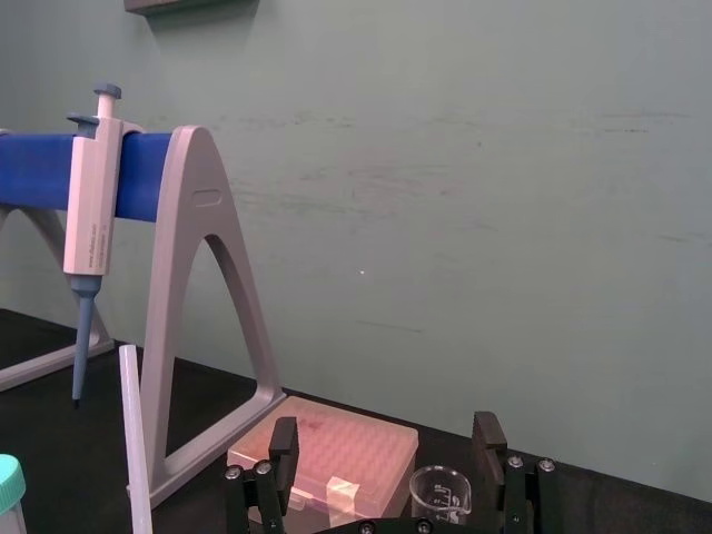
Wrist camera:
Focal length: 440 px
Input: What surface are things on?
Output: A black benchtop
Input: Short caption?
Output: Lab bench with pipette, pink box and beaker
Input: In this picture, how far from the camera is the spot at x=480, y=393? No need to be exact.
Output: ~685 mm
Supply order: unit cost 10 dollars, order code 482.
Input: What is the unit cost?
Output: The unit cost is 10 dollars.
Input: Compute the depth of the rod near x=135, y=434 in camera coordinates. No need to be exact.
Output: ~177 mm
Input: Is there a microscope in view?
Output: No, there is no microscope in view.
